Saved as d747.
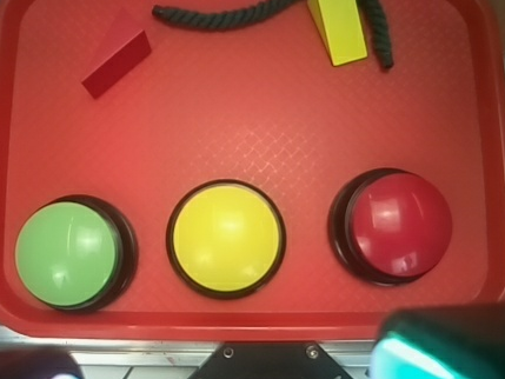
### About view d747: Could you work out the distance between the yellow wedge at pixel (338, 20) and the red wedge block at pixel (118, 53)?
16.9 cm

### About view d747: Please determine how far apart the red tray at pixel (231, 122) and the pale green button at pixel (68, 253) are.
15.4 cm

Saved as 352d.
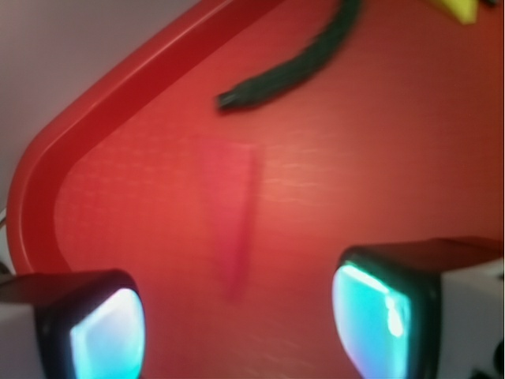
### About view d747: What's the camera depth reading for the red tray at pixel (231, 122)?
30.9 cm

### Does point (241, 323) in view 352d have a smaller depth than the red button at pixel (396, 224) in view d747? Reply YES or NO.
YES

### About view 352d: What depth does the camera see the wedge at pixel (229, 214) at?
12.6 cm

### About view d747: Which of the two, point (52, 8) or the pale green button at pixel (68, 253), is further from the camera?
Point (52, 8)

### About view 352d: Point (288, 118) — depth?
12.7 cm

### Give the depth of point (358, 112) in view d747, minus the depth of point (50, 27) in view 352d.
22.3 cm

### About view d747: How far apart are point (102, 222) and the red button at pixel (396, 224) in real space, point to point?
20.3 cm

